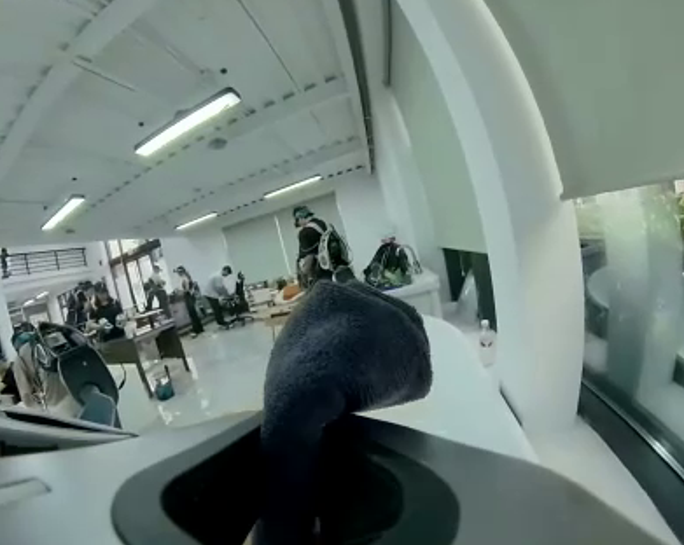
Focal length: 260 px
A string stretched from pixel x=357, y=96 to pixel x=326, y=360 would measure 3.3 m.
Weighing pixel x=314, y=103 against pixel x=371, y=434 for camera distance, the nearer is pixel x=371, y=434.
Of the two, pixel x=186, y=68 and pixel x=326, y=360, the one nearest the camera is pixel x=326, y=360.
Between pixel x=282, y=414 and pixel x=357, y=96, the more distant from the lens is pixel x=357, y=96.
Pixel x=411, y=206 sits 2.4 m from the camera.
